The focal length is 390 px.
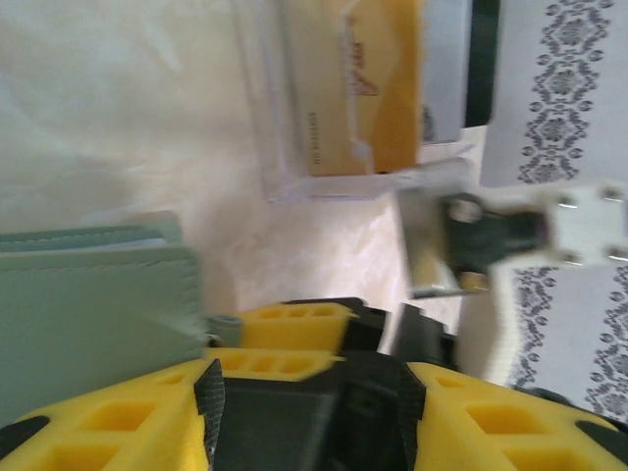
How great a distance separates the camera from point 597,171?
48.6 cm

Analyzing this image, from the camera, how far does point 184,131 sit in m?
0.142

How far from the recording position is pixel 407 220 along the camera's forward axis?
108 mm

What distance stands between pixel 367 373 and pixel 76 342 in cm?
7.6

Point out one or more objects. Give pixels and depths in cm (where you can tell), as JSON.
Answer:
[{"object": "orange-yellow card", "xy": [368, 88], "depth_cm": 16.9}, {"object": "clear box", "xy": [280, 147]}]

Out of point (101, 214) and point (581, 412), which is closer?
point (581, 412)

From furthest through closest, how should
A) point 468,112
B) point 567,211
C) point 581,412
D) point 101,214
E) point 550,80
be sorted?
1. point 550,80
2. point 468,112
3. point 101,214
4. point 567,211
5. point 581,412

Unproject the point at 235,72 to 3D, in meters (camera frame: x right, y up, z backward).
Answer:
(-0.029, 0.068, -0.156)

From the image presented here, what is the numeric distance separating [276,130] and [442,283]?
11.0 centimetres

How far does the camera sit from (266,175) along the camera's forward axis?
7.14 inches

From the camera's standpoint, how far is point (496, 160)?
54.5 cm

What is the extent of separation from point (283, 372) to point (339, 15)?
0.141 metres

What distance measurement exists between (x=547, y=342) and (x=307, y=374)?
1.839 feet

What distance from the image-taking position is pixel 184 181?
0.146 metres

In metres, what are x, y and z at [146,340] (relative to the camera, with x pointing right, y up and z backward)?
(-0.034, -0.021, -0.082)

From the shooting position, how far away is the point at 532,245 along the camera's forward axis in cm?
9.6

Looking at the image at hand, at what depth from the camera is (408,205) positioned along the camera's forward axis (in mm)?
107

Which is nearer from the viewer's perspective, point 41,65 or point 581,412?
point 581,412
